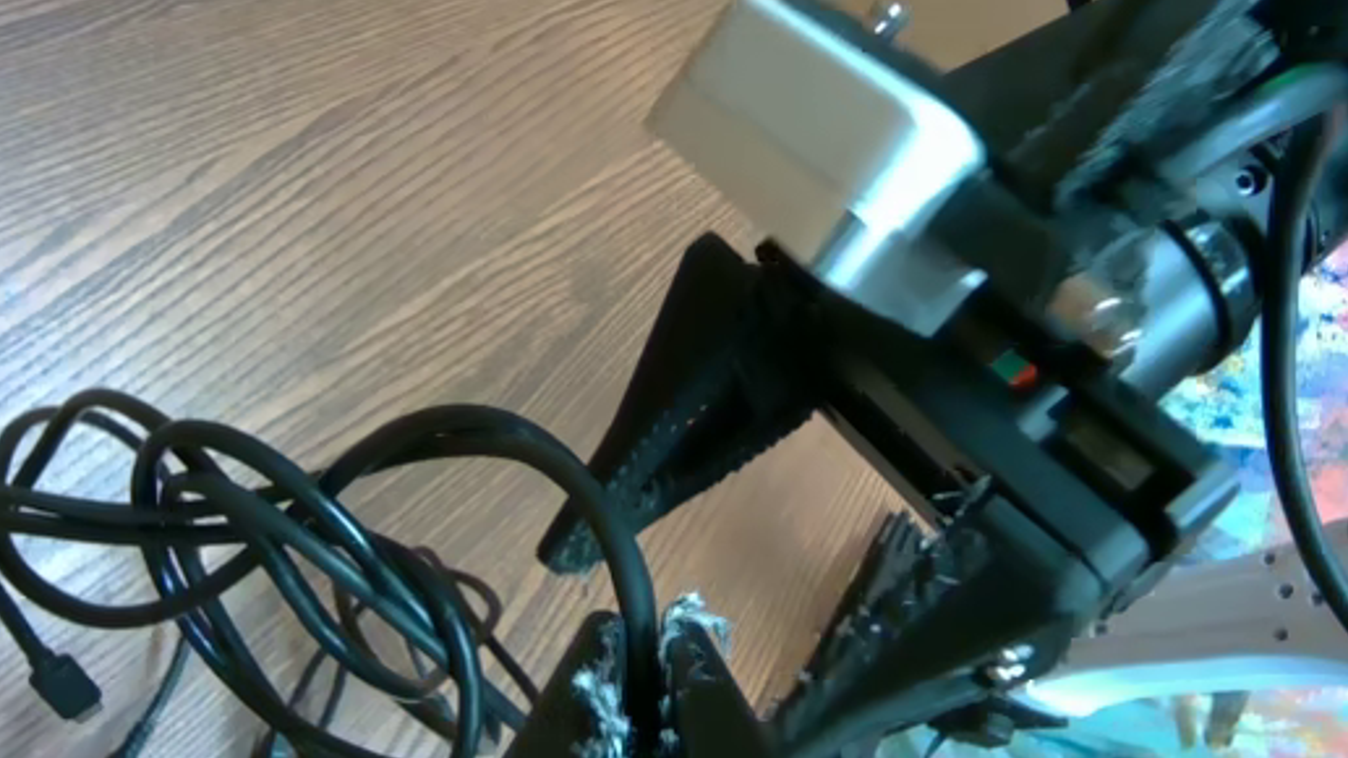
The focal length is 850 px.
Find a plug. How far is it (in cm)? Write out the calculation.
Pixel: (64, 683)
Endpoints: (42, 661), (89, 714)
Apparent size = sqrt((89 - 42)^2 + (714 - 661)^2) = 71 px
Actual size: about 2.9 cm
Distance = focal length * actual size / apparent size = 850 * 2.9 / 71 = 34.7 cm
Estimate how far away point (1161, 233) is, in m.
0.156
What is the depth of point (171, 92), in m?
0.443
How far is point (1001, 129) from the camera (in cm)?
9.6
